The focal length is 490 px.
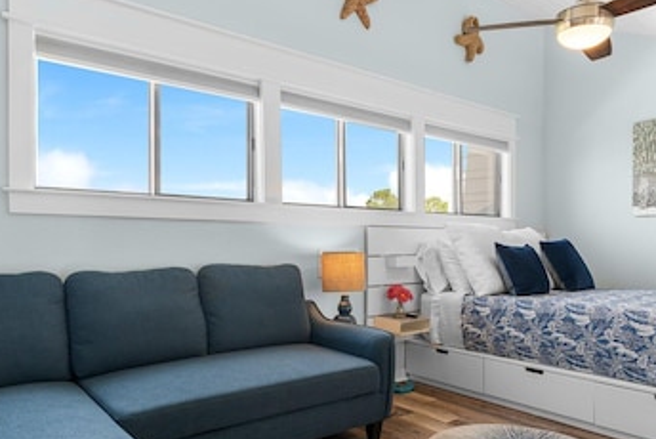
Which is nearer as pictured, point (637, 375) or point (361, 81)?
point (637, 375)

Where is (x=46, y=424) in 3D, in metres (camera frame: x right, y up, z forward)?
(-0.88, -0.64, 1.49)

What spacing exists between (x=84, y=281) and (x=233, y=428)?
98 centimetres

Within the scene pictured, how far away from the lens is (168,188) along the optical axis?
287 cm

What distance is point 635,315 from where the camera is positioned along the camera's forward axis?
267cm

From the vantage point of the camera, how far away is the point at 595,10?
8.93ft

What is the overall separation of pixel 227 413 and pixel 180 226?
121 centimetres

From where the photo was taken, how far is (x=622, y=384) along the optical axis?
2606mm

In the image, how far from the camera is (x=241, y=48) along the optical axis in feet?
9.95

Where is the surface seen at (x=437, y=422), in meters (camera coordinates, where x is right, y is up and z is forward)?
(0.64, -1.19, 2.82)

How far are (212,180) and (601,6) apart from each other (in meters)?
2.39

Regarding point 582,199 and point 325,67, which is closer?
point 325,67

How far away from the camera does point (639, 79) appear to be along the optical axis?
441 centimetres

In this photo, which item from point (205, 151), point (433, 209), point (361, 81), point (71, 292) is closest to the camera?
point (71, 292)

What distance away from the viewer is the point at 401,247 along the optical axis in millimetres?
3715

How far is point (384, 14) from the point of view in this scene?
381cm

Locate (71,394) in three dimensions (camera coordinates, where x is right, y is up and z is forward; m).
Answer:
(-0.99, -0.68, 1.85)

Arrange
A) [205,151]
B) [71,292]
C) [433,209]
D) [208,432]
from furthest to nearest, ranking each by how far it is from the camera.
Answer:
[433,209] → [205,151] → [71,292] → [208,432]

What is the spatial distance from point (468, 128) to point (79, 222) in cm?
324

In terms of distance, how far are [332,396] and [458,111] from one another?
2.91 metres

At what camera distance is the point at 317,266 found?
3317mm

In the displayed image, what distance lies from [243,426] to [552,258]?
2850 millimetres
